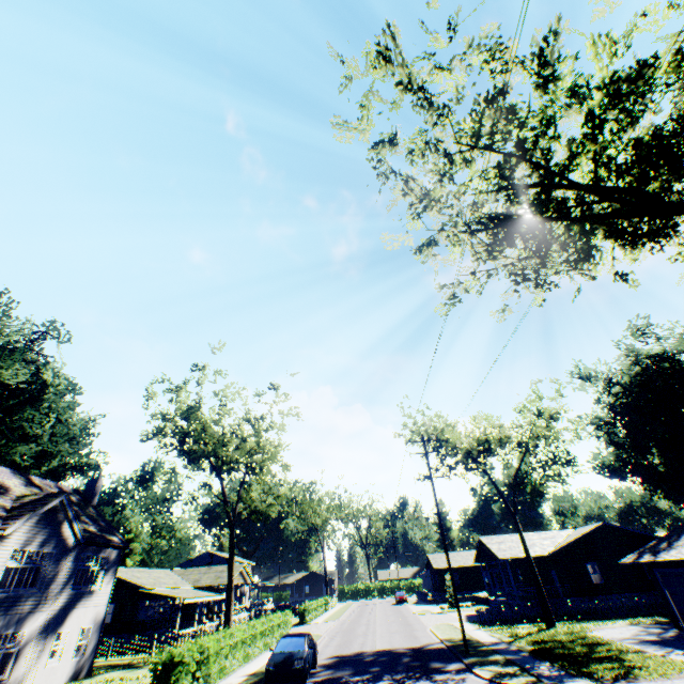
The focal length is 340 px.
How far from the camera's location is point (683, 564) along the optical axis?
1939 cm

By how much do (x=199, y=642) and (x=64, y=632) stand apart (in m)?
10.5

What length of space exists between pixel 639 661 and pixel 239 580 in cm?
4526

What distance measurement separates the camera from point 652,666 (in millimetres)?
13766

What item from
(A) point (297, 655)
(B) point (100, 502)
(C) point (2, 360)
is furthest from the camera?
(B) point (100, 502)

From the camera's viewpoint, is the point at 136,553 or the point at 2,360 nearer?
the point at 2,360

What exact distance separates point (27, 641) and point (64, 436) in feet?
140

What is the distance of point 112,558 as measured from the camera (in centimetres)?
2427

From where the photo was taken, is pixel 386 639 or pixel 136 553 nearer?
pixel 386 639

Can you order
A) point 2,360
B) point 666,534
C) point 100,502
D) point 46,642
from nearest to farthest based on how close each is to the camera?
point 46,642, point 666,534, point 2,360, point 100,502

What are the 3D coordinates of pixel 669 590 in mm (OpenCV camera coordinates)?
(19695, 14940, 20562)

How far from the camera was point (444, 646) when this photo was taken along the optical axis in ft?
70.0

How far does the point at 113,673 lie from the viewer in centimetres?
2123

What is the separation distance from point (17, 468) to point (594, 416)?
2997 inches

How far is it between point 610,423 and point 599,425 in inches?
50.4

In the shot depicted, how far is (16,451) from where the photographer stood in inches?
1850

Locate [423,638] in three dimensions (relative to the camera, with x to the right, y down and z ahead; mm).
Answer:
(5823, 21124, 24359)

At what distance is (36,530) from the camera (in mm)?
18984

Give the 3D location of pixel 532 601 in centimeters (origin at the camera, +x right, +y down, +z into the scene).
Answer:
(1716, 2331, 3077)

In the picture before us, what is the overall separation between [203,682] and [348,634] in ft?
58.3

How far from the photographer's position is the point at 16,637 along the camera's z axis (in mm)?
17672

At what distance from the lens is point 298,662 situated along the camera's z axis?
15.8 meters

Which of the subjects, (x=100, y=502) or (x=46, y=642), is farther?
(x=100, y=502)
